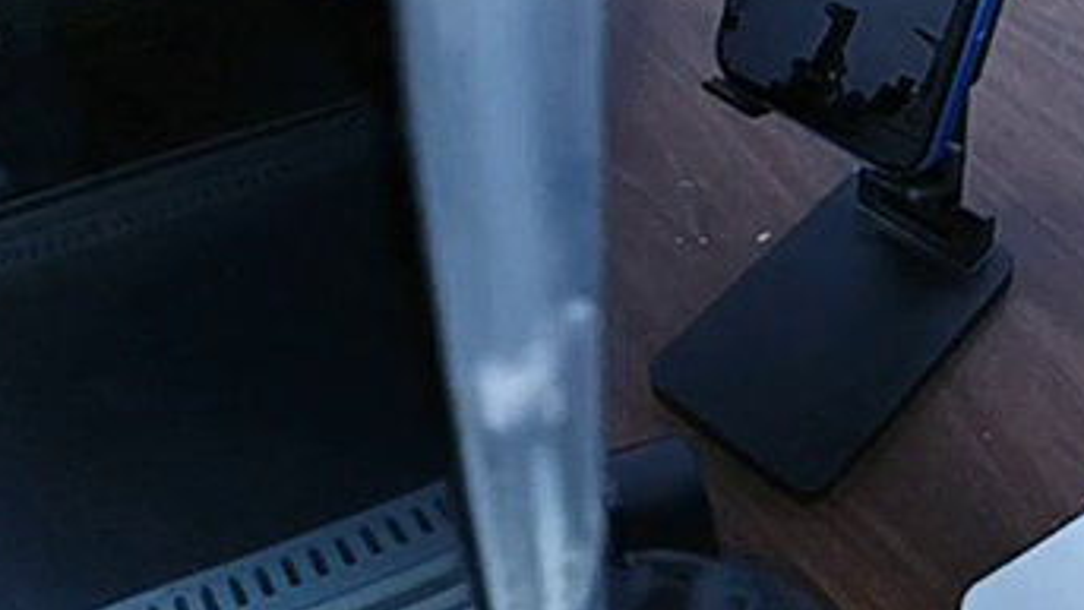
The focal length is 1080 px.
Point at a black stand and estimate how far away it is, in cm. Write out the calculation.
Pixel: (804, 361)
Endpoints: (722, 442), (967, 208)
Size in pixels = √((967 − 722)² + (442 − 208)²) = 339 px
Real size ≈ 11.0 cm
Depth = focal length × real size / size in pixels = 1080 × 11.0 / 339 = 35.0 cm
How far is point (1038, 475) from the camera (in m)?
0.306
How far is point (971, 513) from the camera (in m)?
0.302
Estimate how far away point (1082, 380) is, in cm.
32.5
